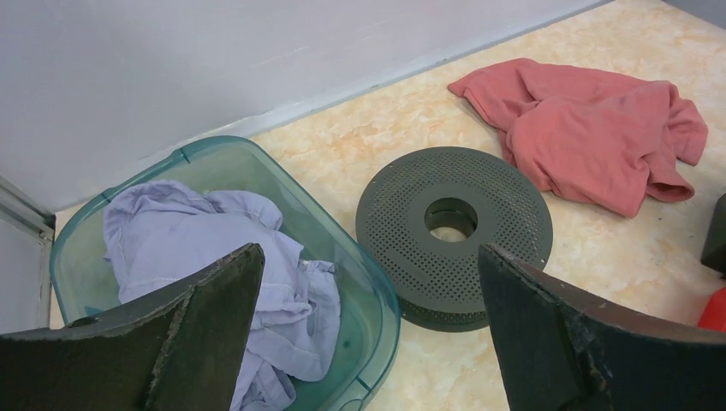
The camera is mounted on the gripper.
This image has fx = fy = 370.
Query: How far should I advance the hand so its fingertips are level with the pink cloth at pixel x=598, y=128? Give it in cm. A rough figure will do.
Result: 28cm
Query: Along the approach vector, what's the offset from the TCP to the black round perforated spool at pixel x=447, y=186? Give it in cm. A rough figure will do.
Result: 20cm
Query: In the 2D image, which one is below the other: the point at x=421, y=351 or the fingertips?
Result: the point at x=421, y=351
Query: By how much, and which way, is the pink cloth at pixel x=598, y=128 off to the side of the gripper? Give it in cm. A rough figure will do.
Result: right: 28cm
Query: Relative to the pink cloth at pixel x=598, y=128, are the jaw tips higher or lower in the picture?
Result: lower
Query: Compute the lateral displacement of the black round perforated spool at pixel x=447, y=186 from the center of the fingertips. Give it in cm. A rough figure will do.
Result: right: 9cm
